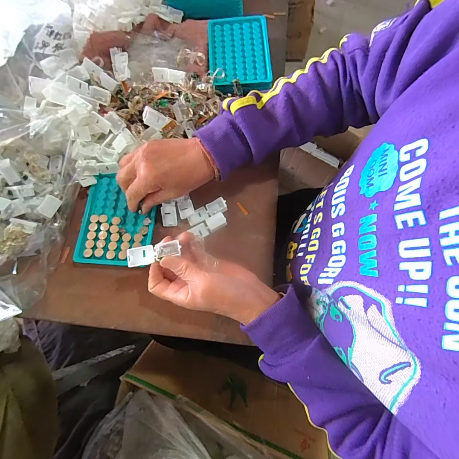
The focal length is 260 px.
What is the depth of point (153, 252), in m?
0.272
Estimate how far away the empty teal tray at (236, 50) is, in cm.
41.5
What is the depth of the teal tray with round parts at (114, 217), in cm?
34.5
